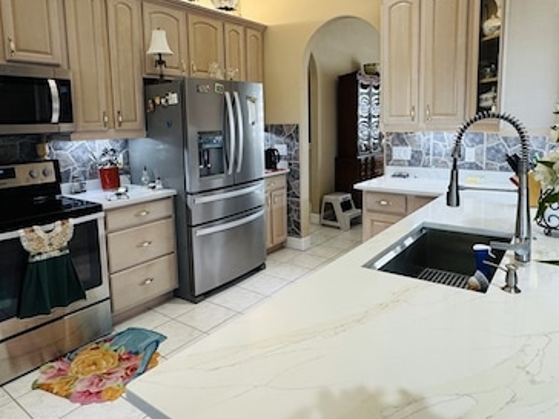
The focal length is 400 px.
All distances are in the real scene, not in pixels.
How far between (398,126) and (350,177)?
7.79ft

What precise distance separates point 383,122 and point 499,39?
1.03 metres

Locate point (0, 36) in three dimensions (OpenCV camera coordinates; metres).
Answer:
(-1.65, -1.04, 2.27)

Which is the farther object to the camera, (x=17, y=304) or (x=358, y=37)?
(x=358, y=37)

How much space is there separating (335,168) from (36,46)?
4050 millimetres

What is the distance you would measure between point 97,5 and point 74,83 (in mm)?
600

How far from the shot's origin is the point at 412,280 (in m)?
1.27

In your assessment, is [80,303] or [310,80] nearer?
[80,303]

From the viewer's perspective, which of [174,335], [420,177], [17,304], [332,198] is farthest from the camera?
[332,198]

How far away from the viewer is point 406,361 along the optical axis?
87 cm

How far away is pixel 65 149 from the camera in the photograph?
294 centimetres

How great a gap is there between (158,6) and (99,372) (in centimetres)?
265

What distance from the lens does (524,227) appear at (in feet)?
4.57

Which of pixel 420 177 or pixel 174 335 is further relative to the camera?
pixel 420 177

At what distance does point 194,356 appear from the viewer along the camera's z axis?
3.01 ft

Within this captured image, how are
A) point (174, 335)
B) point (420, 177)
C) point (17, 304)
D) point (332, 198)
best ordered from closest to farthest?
point (17, 304), point (174, 335), point (420, 177), point (332, 198)

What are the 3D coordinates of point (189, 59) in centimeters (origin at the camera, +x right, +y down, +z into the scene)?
(-78, -132, 334)

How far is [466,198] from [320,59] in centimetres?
346

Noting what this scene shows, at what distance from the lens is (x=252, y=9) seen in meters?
4.24

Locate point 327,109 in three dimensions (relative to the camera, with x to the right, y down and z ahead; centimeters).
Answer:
(68, -142, 546)

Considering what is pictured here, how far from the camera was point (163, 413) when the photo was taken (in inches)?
29.6

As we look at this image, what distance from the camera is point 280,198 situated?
13.9 feet

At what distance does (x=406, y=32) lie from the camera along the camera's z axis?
3.00 meters
